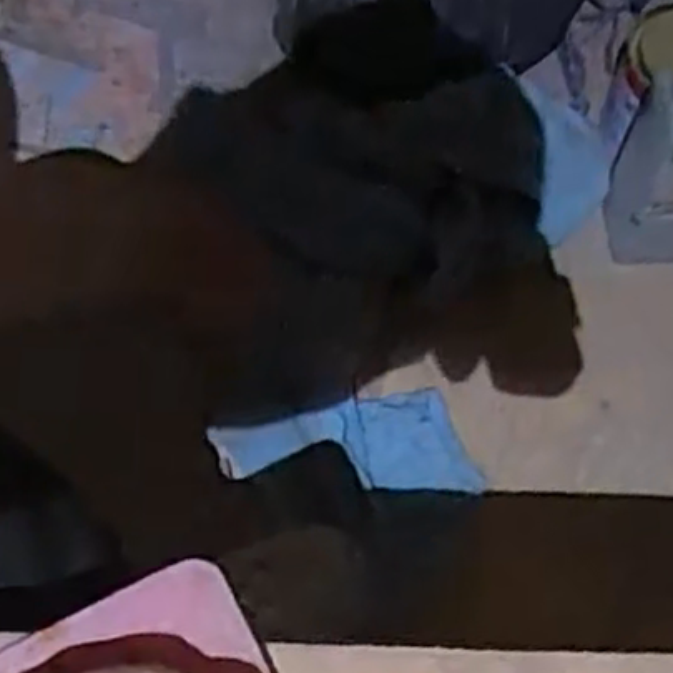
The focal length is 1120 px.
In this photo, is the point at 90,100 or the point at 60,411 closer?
the point at 60,411

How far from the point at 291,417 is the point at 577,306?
26.1 cm

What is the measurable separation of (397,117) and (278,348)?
0.217m

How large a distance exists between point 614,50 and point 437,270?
0.916ft

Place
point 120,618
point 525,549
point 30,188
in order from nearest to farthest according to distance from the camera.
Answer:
point 120,618, point 525,549, point 30,188

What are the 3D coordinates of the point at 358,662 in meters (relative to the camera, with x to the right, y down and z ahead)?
(0.008, 0.115, 0.400)

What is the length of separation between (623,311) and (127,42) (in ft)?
1.676

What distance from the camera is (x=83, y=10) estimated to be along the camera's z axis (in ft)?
3.443

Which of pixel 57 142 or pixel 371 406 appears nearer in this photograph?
pixel 371 406

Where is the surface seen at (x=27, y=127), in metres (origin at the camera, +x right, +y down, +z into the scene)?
(-0.269, -0.182, 0.983)

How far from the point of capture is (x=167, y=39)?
3.524 feet

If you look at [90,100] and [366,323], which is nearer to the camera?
[366,323]

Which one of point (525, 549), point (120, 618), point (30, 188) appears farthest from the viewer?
point (30, 188)

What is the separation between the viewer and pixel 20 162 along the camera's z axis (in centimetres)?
98.1

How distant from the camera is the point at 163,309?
2.961 feet

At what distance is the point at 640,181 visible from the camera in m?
0.844

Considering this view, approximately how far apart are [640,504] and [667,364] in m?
0.113

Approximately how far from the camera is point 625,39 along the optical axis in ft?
3.190

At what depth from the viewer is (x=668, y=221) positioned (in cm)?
86.9

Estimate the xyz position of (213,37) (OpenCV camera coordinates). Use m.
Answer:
(-0.117, -0.284, 1.063)

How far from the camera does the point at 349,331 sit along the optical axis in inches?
35.60

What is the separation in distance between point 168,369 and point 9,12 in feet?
1.260

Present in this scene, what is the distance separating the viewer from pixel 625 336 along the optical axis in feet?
2.948
